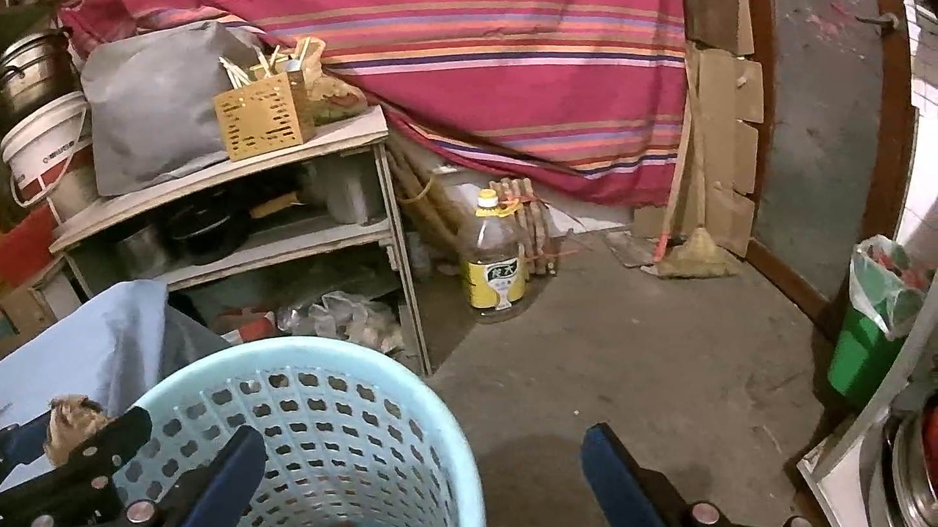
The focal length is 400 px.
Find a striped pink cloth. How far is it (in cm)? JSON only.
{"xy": [518, 40], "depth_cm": 80.7}
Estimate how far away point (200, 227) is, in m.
0.723
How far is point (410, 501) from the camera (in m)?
0.294
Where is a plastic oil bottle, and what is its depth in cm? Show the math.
Pixel: (490, 245)
Endpoints: (485, 188), (496, 321)
Apparent span = √((496 − 485)² + (321 − 188)²) = 133 px
Physical span ≈ 33.8 cm
Depth = focal length × physical span ÷ apparent span = 400 × 33.8 ÷ 133 = 101.7 cm
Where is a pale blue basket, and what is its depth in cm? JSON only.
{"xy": [363, 446], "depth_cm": 29.5}
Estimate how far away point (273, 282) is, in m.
0.972
